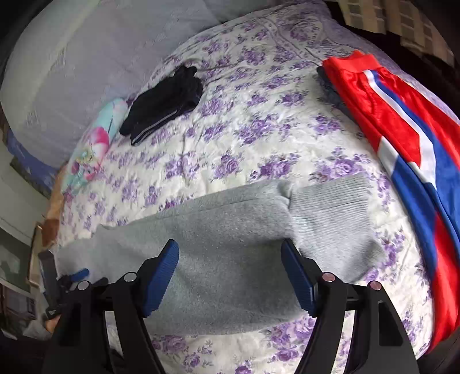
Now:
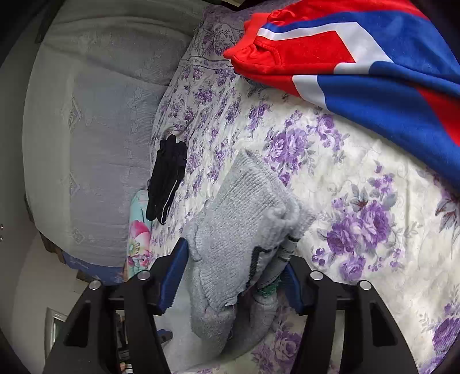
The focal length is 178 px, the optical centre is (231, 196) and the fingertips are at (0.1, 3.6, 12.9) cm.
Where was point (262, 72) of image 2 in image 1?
[360, 108]
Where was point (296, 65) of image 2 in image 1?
[388, 131]
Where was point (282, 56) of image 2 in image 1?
[379, 112]
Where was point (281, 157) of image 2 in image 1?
[345, 178]
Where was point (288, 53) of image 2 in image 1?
[385, 114]
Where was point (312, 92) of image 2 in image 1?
[388, 159]
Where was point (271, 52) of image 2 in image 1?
[369, 98]
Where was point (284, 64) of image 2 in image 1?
[379, 120]
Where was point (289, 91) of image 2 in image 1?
[369, 139]
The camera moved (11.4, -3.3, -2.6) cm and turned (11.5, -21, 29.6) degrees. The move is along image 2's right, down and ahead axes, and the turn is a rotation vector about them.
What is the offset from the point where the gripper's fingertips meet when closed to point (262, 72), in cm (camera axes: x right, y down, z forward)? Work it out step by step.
Match in image 1: (360, 108)
Lens distortion: too large to triangulate
Depth ≈ 15.8 cm
Right of the camera ≈ 3.4 cm
Down from the camera ≈ -13.6 cm
From the fingertips = (right, down, depth) - fingertips = (3.4, -13.6, 15.8) - (0.1, 3.6, 12.9) = (3.3, -17.2, 2.9) cm
Between the fingers? no
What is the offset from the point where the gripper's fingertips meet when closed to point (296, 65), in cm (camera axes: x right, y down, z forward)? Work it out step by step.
Match in image 1: (388, 131)
Lens distortion: too large to triangulate
Depth ≈ 11.8 cm
Right of the camera ≈ 5.8 cm
Down from the camera ≈ -11.6 cm
From the fingertips = (right, down, depth) - fingertips = (5.8, -11.6, 11.8) - (0.1, 3.6, 12.9) = (5.7, -15.2, -1.1) cm
Between the fingers? no
